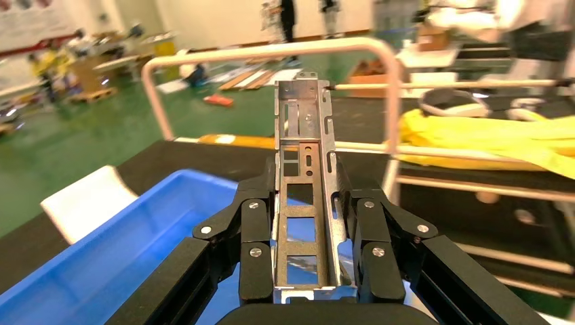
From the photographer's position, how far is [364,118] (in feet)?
4.394

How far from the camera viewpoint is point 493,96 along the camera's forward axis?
1.181m

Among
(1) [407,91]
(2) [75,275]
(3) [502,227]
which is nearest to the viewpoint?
(2) [75,275]

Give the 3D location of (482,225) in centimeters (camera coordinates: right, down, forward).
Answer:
(75.0, 23.1, 113.1)

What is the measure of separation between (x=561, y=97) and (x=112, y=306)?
153.2 centimetres

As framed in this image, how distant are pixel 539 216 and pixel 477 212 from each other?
0.210 meters

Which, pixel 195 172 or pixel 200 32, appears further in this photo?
pixel 200 32

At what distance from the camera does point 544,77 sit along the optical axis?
126.1 cm

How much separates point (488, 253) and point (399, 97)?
0.783 metres

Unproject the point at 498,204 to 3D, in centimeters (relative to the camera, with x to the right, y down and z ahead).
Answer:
(86.9, 15.8, 121.2)

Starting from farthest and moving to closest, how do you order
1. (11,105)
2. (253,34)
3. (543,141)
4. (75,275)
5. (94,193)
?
1. (253,34)
2. (11,105)
3. (543,141)
4. (94,193)
5. (75,275)

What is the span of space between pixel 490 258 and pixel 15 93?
6.456m

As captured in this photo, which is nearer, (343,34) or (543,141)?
(543,141)

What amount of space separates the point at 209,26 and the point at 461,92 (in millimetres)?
6600

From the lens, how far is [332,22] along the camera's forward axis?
661.3 cm

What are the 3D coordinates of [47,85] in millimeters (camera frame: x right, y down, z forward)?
(-4106, -1377, 4989)

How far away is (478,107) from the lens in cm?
105.7

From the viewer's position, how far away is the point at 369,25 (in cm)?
656.1

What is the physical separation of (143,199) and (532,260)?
115.3 centimetres

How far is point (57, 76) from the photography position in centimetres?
501.5

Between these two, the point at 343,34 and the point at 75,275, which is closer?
the point at 75,275

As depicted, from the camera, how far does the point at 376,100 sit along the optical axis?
144.9 centimetres

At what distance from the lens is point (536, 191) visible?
0.787 metres
